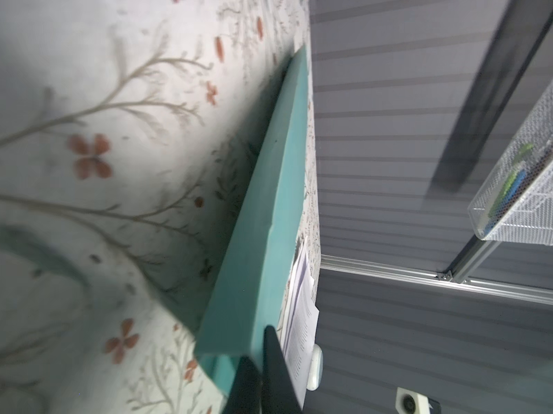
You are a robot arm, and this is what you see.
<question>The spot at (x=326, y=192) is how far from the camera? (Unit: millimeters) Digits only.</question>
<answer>699</answer>
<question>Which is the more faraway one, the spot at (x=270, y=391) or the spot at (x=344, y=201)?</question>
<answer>spot at (x=344, y=201)</answer>
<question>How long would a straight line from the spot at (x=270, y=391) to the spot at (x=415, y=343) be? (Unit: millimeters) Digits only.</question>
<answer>897</answer>
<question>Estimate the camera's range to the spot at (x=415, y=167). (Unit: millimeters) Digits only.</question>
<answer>572</answer>
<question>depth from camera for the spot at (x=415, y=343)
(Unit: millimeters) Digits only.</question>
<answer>762</answer>
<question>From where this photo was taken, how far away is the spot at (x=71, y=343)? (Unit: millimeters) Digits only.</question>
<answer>63</answer>
